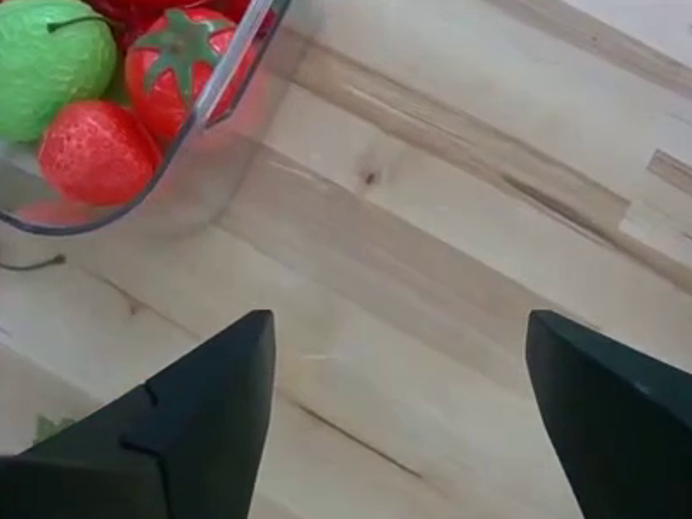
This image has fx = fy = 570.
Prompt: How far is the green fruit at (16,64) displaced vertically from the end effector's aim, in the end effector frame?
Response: up by 0.043 meters

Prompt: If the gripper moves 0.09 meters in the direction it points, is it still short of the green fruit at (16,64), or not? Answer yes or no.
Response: yes

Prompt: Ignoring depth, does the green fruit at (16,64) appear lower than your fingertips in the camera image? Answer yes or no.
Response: no

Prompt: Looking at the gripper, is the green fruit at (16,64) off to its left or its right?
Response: left

